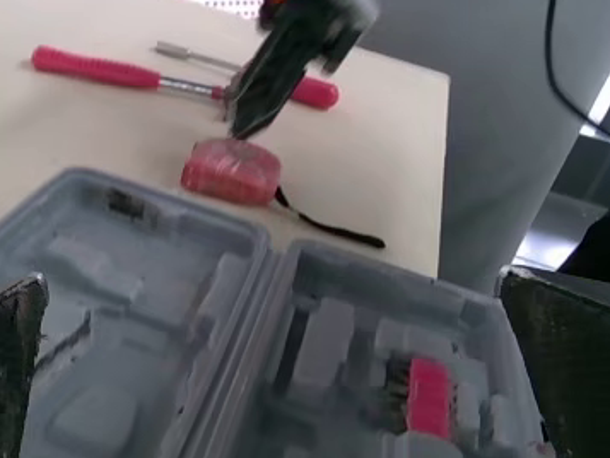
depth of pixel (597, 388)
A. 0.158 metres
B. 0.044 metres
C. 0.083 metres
C.
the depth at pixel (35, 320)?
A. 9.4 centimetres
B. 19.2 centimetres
A.
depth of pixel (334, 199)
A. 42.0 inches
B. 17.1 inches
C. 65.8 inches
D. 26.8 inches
B.
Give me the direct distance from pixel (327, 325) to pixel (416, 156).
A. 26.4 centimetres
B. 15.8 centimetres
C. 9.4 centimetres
A.
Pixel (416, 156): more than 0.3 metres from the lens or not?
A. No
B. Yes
B.
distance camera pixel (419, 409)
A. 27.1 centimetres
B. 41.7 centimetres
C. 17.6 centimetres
A.
